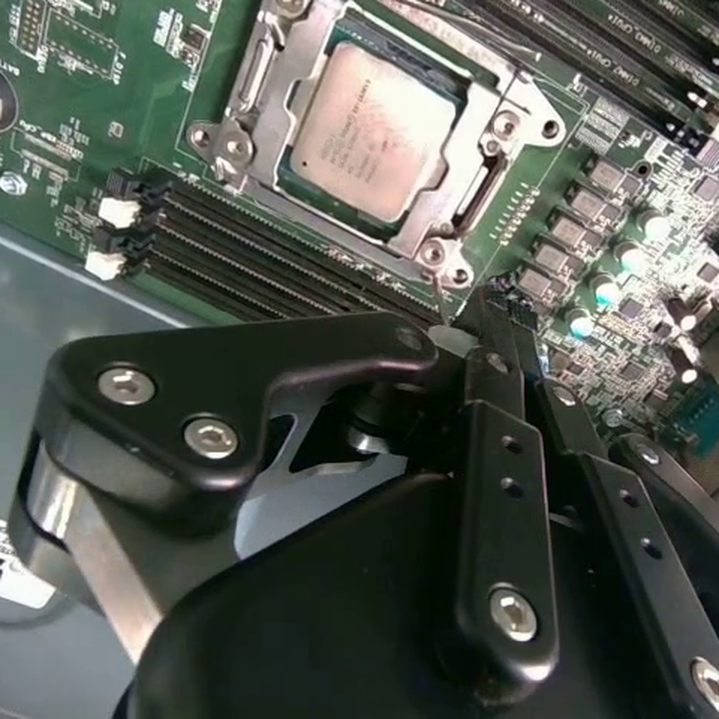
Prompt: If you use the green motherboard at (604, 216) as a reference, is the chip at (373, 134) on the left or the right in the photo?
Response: left

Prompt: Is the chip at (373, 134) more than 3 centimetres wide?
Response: Yes.

